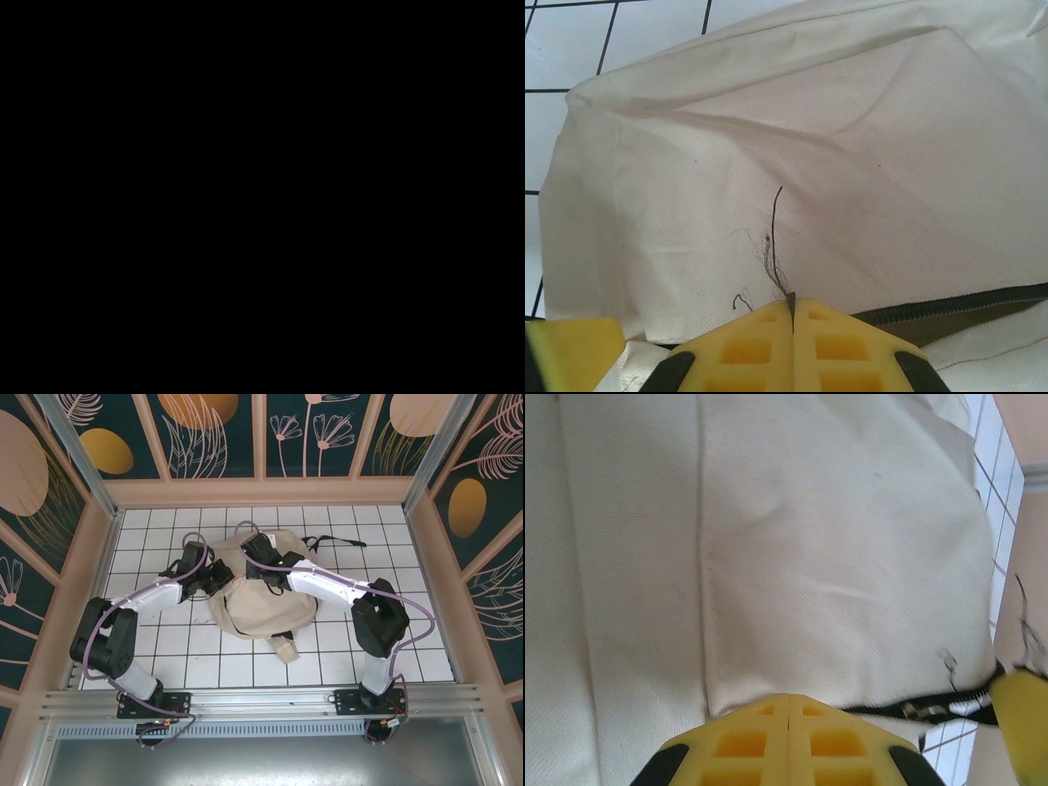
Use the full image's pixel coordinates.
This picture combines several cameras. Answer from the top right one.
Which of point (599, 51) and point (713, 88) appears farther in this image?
point (599, 51)

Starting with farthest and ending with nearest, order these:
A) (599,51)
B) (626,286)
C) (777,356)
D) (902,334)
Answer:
(599,51) > (626,286) > (902,334) > (777,356)

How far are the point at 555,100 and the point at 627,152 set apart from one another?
0.525ft

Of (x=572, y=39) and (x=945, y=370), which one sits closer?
(x=945, y=370)

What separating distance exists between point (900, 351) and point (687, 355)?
4.2 centimetres

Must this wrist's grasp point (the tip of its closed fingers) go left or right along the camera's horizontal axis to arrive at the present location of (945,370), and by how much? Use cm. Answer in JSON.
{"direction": "right", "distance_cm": 7.7}

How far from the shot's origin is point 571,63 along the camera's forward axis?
30.8 centimetres

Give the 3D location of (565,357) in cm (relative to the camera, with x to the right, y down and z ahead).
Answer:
(-7.7, 5.5, 11.1)

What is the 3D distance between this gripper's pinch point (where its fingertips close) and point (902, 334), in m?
0.088

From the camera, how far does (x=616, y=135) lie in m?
0.210

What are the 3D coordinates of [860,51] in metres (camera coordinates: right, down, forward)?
(0.049, -0.096, 0.208)

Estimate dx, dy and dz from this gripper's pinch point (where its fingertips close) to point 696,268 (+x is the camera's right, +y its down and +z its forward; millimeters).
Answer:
(-52, 5, 89)

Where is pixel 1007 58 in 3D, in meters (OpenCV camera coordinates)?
(0.139, -0.088, 0.199)

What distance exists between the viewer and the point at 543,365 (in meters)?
0.103

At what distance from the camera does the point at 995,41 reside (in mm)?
202

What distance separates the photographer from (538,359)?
0.103 m

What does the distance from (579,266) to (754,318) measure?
18.2cm

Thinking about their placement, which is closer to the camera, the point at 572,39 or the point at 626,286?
the point at 626,286

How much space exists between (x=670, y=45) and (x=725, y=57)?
102 millimetres

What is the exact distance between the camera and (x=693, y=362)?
0.061 meters

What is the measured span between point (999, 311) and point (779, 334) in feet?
0.468

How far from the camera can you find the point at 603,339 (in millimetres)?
132

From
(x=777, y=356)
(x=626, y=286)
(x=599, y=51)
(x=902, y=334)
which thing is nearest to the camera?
(x=777, y=356)

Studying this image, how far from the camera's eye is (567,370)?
0.361 ft

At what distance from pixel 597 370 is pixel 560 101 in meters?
0.273

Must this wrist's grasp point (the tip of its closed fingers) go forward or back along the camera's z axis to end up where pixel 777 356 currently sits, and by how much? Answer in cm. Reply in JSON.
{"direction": "back", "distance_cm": 2.9}

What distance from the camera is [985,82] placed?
7.40 inches
